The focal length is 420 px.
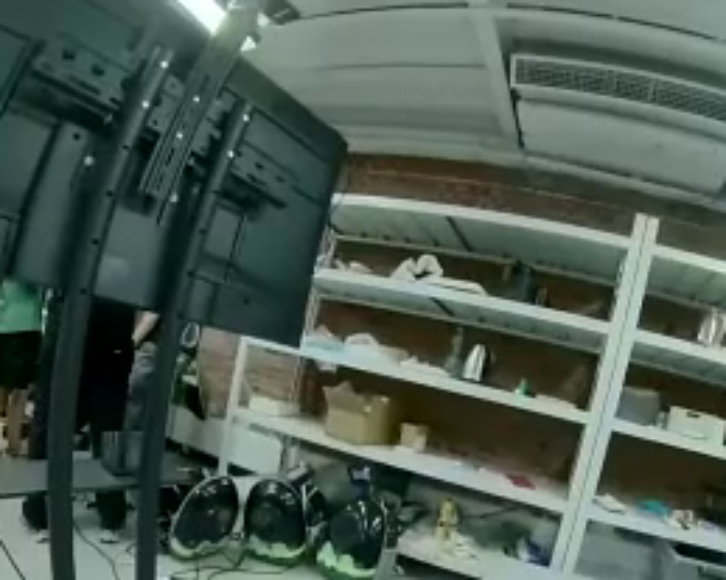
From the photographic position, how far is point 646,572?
1.549m

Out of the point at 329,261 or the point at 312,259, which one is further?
the point at 329,261

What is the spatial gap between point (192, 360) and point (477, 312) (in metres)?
1.780

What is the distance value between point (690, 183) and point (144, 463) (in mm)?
2803

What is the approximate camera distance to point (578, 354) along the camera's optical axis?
2.232 m

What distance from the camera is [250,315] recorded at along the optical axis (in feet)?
3.862

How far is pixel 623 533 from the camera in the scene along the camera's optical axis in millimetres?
1734

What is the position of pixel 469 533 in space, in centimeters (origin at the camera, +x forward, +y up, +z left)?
(194.6, -127.7, -50.9)

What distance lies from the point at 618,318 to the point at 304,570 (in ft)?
6.094

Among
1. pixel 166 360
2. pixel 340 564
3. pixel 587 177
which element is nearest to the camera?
pixel 166 360

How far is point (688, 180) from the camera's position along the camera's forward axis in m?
2.067

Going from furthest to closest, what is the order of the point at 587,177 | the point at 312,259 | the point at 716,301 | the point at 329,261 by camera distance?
the point at 329,261 > the point at 587,177 > the point at 716,301 > the point at 312,259

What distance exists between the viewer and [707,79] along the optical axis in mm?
1691

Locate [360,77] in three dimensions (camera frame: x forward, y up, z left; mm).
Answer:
(3039, 1445, 77)

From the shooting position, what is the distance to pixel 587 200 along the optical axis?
2.478 metres

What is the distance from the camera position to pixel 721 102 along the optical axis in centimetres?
158.7

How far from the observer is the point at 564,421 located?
2152 millimetres

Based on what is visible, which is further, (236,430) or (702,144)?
(236,430)

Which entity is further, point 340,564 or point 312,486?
point 312,486

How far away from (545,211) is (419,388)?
4.485ft

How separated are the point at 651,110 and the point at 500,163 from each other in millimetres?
1075

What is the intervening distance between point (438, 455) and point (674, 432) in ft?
4.118

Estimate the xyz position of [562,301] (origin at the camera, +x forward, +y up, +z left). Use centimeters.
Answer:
(236.2, -1.6, -114.7)
